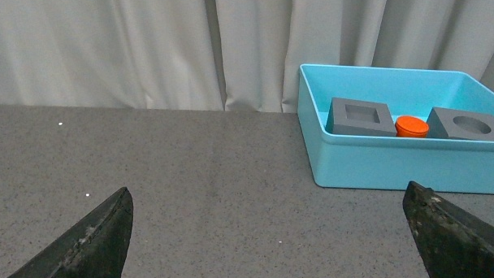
Estimate how far from the lens the box at (x=344, y=161) is. A rough figure will do.
approximately 452 mm
side-to-side offset of the box at (x=344, y=161) from fingertips
A rough figure will do.
right 146 mm
